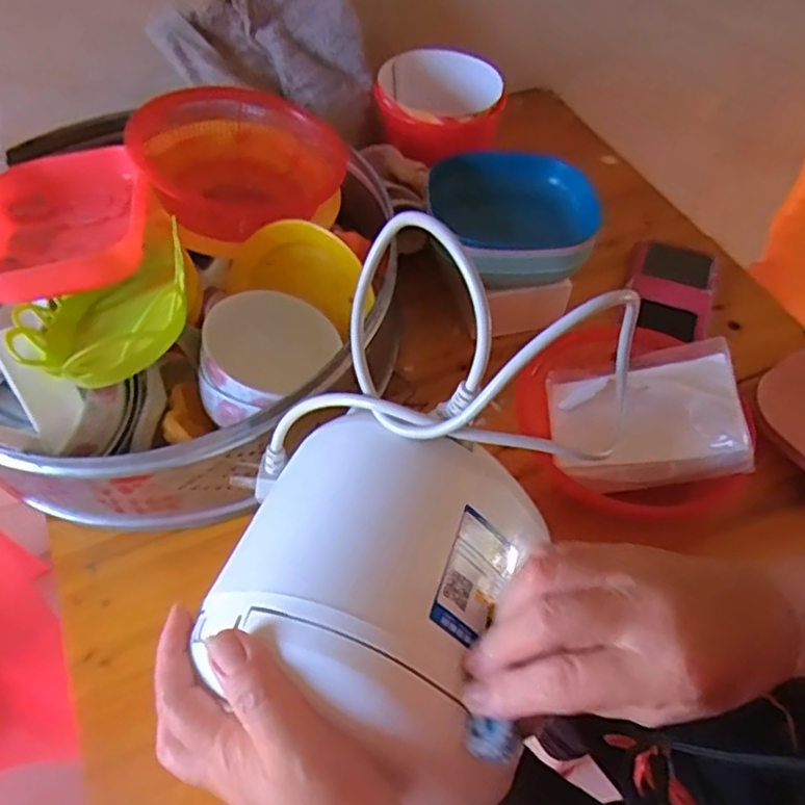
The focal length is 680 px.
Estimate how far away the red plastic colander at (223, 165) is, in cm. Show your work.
Edge pixels: (128, 154), (349, 154)
True size ≈ 19.8 cm
Apparent size = 349 − 128 = 221 px
Depth = focal length × true size / apparent size = 680 × 19.8 / 221 = 60.9 cm
